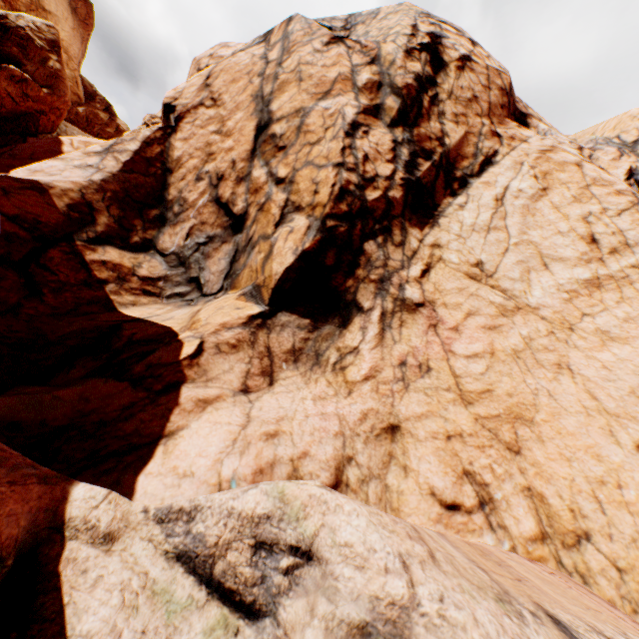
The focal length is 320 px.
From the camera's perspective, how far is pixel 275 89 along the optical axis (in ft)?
46.7

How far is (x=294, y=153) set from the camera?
12773 mm

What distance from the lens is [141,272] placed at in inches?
537

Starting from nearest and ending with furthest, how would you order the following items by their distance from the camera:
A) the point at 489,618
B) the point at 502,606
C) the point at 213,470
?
the point at 489,618 → the point at 502,606 → the point at 213,470

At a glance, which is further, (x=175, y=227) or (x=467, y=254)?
(x=175, y=227)

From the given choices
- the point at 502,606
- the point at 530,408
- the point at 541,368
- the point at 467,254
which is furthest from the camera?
the point at 467,254

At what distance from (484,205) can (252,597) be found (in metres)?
14.5

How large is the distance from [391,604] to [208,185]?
51.9 feet

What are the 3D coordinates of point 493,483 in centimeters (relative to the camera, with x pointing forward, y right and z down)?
(780, 425, 401)

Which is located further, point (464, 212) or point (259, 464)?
point (464, 212)

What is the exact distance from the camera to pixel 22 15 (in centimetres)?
3045

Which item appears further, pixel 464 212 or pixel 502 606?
pixel 464 212

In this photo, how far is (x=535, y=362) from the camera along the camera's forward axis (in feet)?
32.5

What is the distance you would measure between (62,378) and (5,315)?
3090 millimetres

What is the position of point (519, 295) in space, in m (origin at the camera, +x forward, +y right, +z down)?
(11.57, 7.25, -0.89)

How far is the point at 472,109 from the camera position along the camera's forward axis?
1452 centimetres

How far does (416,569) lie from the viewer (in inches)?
159

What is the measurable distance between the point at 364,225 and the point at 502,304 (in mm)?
5605

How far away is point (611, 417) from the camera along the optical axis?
27.9 feet

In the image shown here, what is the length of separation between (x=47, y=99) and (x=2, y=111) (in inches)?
155

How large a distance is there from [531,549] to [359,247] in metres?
9.61

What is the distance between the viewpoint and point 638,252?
11836mm

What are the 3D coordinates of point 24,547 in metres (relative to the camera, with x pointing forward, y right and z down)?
(4.01, -3.70, 2.86)
